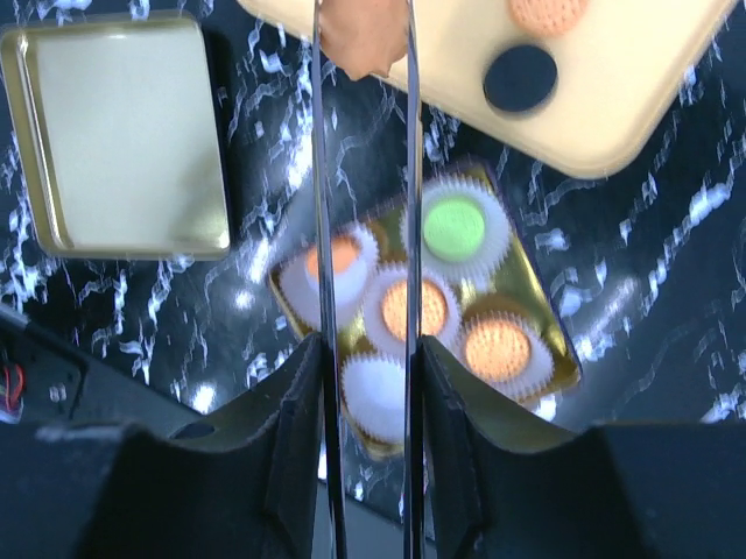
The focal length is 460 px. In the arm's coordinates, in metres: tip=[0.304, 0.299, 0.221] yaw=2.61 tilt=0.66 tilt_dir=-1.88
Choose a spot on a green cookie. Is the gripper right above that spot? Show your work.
Green cookie: pixel (455, 220)
Where the gripper would land: (419, 251)
Error right in the image ≈ 0.025 m
Error up in the image ≈ 0.023 m
Image right, in the arm's axes = (cos(yaw), sin(yaw)) = (cos(2.61), sin(2.61)) = (-0.862, 0.507)
Image up, in the arm's axes = (-sin(yaw), cos(yaw)) = (-0.507, -0.862)
Move = error right × image right + error up × image up = 0.025 × (-0.862, 0.507) + 0.023 × (-0.507, -0.862) = (-0.033, -0.007) m
Target = tip + move = (0.304, 0.299) + (-0.033, -0.007) = (0.271, 0.292) m
Distance to move = √((-0.033)² + (-0.007)²) = 0.034 m
Lined up (within 0.02 m)? 0.034 ≥ 0.02, so no
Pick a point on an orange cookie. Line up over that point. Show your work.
Orange cookie: pixel (542, 18)
Where the gripper would land: (419, 251)
Error right in the image ≈ 0.076 m
Error up in the image ≈ 0.151 m
Image right, in the arm's axes = (cos(yaw), sin(yaw)) = (cos(2.61), sin(2.61)) = (-0.862, 0.507)
Image up, in the arm's axes = (-sin(yaw), cos(yaw)) = (-0.507, -0.862)
Move = error right × image right + error up × image up = 0.076 × (-0.862, 0.507) + 0.151 × (-0.507, -0.862) = (-0.142, -0.092) m
Target = tip + move = (0.304, 0.299) + (-0.142, -0.092) = (0.162, 0.207) m
Distance to move = √((-0.142)² + (-0.092)²) = 0.169 m
Lined up before moving (within 0.02 m)? 0.169 ≥ 0.02, so no
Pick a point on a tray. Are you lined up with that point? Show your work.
Tray: pixel (110, 96)
Where the gripper would land: (419, 251)
Error right in the image ≈ -0.246 m
Error up in the image ≈ 0.118 m
Image right, in the arm's axes = (cos(yaw), sin(yaw)) = (cos(2.61), sin(2.61)) = (-0.862, 0.507)
Image up, in the arm's axes = (-sin(yaw), cos(yaw)) = (-0.507, -0.862)
Move = error right × image right + error up × image up = -0.246 × (-0.862, 0.507) + 0.118 × (-0.507, -0.862) = (0.152, -0.226) m
Target = tip + move = (0.304, 0.299) + (0.152, -0.226) = (0.456, 0.073) m
Distance to move = √(0.152² + (-0.226)²) = 0.272 m
Lined up (within 0.02 m)? 0.272 ≥ 0.02, so no
